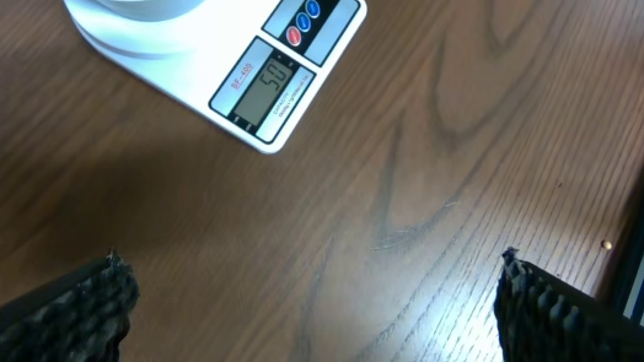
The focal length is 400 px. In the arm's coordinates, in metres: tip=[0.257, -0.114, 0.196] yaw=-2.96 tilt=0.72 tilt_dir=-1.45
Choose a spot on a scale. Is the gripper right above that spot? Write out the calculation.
Scale: at (240, 57)
Going straight down, the gripper lands at: (301, 259)
Offset right in the picture ≈ -0.049 m
Offset up in the picture ≈ 0.147 m
Picture right, in the arm's axes = (cos(yaw), sin(yaw)) = (cos(-2.96), sin(-2.96)) = (-0.984, -0.181)
Picture up, in the arm's axes = (-sin(yaw), cos(yaw)) = (0.181, -0.984)
Move = offset right × picture right + offset up × picture up = -0.049 × (-0.984, -0.181) + 0.147 × (0.181, -0.984) = (0.075, -0.136) m
Target = tip + move = (0.257, -0.114) + (0.075, -0.136) = (0.332, -0.250) m
Distance to move = √(0.075² + (-0.136)²) = 0.155 m
Lined up (within 0.02 m)? 0.155 ≥ 0.02, so no
